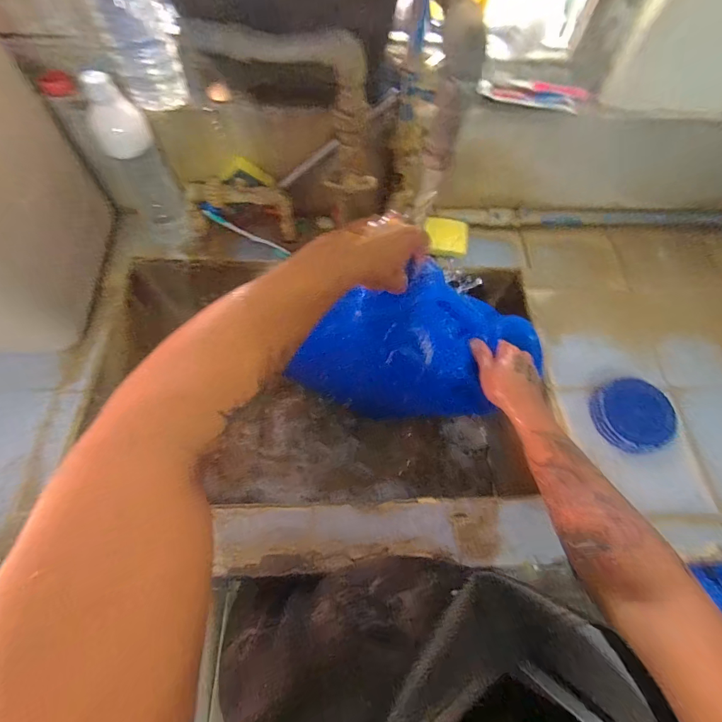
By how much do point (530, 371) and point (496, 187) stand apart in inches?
15.66

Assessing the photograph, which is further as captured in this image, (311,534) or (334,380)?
(334,380)

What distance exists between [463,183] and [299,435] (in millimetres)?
623

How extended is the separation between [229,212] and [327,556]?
601 millimetres

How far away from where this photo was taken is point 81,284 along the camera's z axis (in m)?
0.593

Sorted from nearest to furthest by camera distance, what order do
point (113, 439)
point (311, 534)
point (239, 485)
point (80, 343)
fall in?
1. point (113, 439)
2. point (311, 534)
3. point (80, 343)
4. point (239, 485)

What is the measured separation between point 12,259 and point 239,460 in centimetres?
51.6

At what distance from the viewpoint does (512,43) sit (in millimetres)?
515

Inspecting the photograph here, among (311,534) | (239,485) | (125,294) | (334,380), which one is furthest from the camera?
(334,380)

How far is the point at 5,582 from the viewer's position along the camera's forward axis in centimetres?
16.2

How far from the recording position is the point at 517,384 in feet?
1.597

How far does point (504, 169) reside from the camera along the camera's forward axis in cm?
68.0

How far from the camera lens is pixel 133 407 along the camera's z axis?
0.223 m

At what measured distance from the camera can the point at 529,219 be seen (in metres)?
0.739

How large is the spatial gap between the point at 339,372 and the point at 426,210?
0.396 meters

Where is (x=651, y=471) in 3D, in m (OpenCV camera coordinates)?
(0.434, 0.165, 0.552)

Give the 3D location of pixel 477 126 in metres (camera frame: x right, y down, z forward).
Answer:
(0.198, -0.399, 0.629)

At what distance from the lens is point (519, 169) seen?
676 millimetres

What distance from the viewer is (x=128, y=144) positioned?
1.811ft

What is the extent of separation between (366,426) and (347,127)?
1.928 feet

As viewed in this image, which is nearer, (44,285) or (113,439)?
(113,439)

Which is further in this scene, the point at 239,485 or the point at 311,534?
the point at 239,485

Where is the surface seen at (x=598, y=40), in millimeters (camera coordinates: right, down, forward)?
(354, -478, 550)
